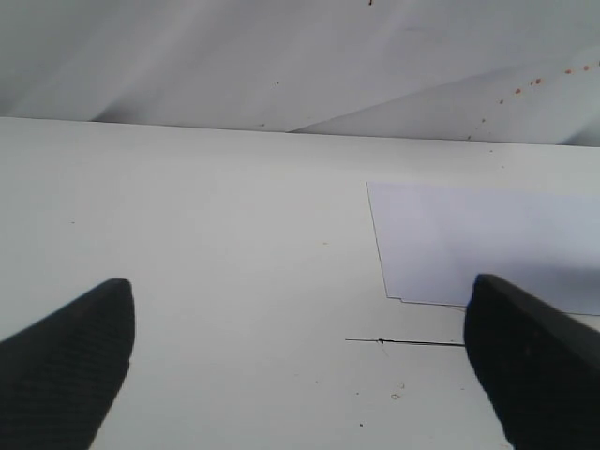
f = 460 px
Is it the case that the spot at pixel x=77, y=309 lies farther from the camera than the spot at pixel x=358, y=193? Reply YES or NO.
NO.
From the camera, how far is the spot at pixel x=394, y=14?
605 mm.
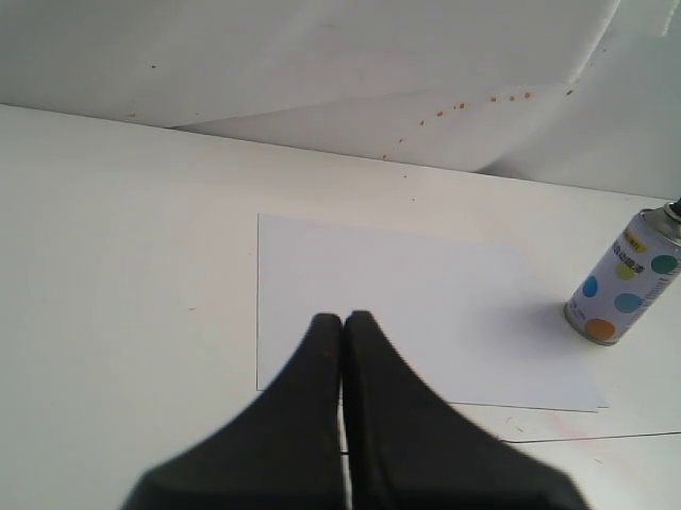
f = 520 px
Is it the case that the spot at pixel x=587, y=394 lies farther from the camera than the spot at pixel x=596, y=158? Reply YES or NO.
NO.
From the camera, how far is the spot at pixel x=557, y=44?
569 mm.
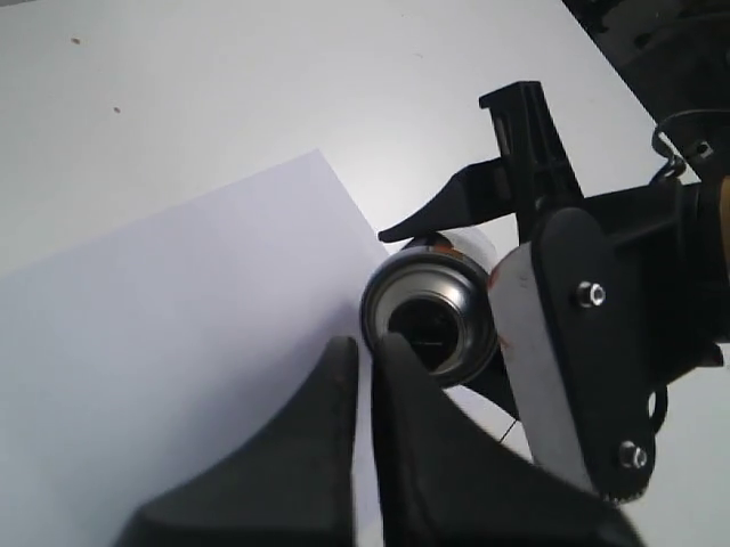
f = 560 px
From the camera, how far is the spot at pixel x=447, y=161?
460 mm.
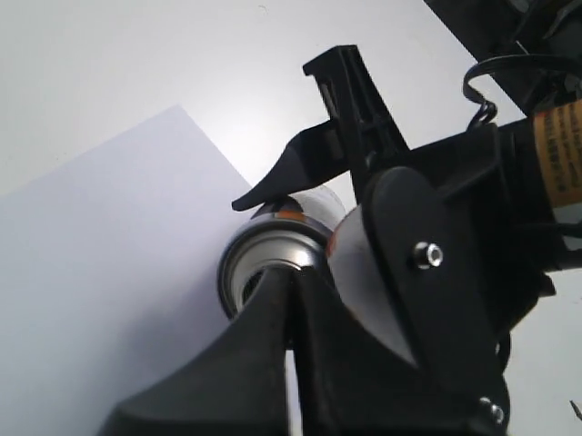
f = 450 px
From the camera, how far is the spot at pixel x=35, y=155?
281 mm.
